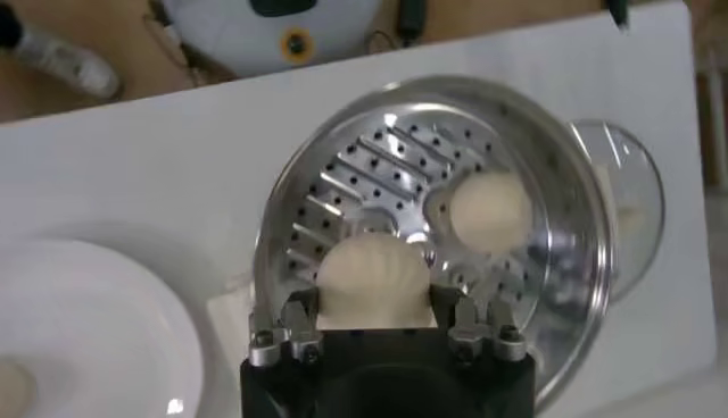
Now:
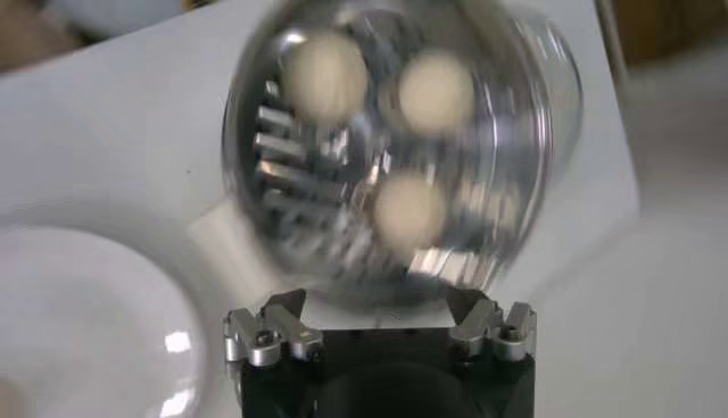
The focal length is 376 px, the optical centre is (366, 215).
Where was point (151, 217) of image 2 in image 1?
[187, 253]
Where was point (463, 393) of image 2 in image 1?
on the gripper
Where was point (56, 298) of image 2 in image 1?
[83, 306]
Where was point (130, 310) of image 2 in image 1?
[142, 335]
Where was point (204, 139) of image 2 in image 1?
[255, 192]
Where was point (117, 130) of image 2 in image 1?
[181, 167]
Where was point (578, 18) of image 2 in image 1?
[674, 150]
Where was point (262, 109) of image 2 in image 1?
[307, 199]
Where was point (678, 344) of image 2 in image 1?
out of view
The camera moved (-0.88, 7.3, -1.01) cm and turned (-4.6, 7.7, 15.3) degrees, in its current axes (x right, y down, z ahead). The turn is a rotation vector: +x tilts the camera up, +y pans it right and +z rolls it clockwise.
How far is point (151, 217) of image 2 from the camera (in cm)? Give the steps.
In image 1: (187, 253)
Lens distortion: small
Without the rotation = (187, 253) rotated by (4.6, -7.7, -15.3) degrees = (137, 280)
Parallax in y = 280 − 217 = 63 px
Pixels from centre = 280 − 215 = 65 px
Depth = (focal length × move down − pixels from centre × move ahead) / parallax = (376 × 7.3 − 65 × (-1.01)) / 63 = (2744.8 − (-65.65)) / 63 = 2810.45 / 63 = 44.6 cm
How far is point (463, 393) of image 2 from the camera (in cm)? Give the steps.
In image 1: it moves with the camera, so can't triangulate
Depth ≈ 12.3 cm
